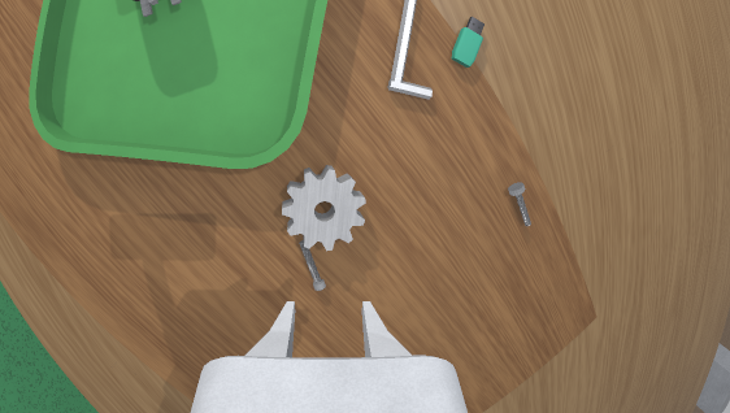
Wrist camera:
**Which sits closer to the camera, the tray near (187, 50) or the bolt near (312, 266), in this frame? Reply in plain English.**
It looks like the tray is nearer.

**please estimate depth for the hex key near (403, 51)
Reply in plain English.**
The camera is 24.4 centimeters from the hex key near (403, 51).

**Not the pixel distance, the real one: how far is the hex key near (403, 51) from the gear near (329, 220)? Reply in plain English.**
They're about 13.2 centimeters apart.

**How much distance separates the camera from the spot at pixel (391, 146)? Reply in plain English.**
It's 26.8 centimeters away.

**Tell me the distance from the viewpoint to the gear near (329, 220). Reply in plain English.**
25.3 centimeters, roughly.

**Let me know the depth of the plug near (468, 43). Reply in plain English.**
Maybe 25.0 centimeters.

